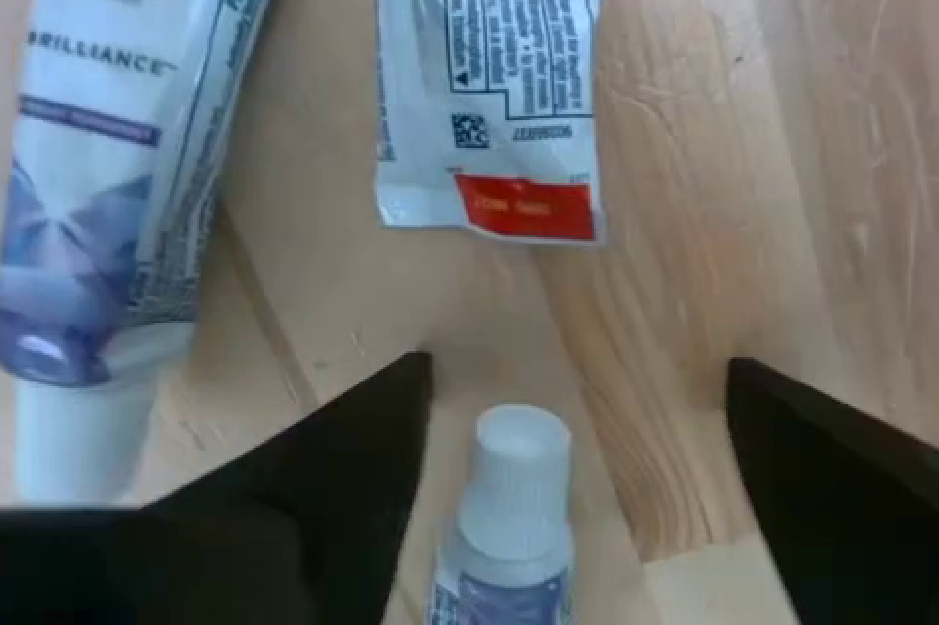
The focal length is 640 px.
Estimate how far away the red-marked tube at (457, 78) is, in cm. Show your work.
True span: about 2.8 cm
Endpoints: (380, 78), (593, 80)
Apparent span = sqrt((593 - 380)^2 + (80 - 78)^2) = 213 px
Depth = focal length * true span / apparent span = 640 * 2.8 / 213 = 8.4 cm
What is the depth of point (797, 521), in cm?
8.0
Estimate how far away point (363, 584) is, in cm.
7.3
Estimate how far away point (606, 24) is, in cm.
9.6
